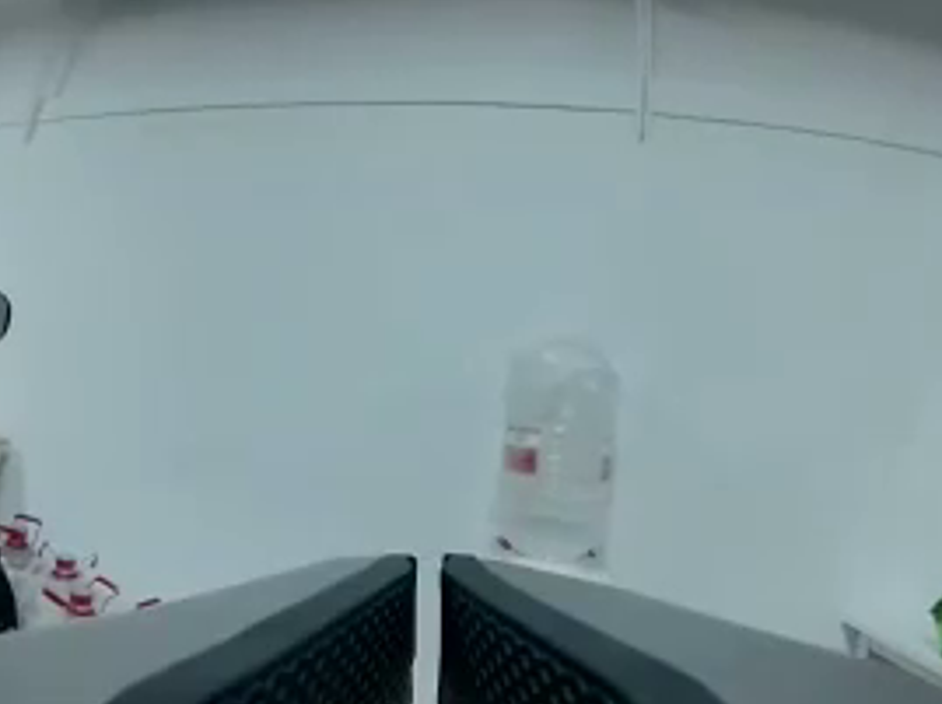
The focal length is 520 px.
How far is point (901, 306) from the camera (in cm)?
118.4
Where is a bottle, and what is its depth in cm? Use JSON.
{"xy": [555, 457], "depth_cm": 106.7}
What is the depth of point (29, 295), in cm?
181.5
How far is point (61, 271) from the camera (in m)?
1.805
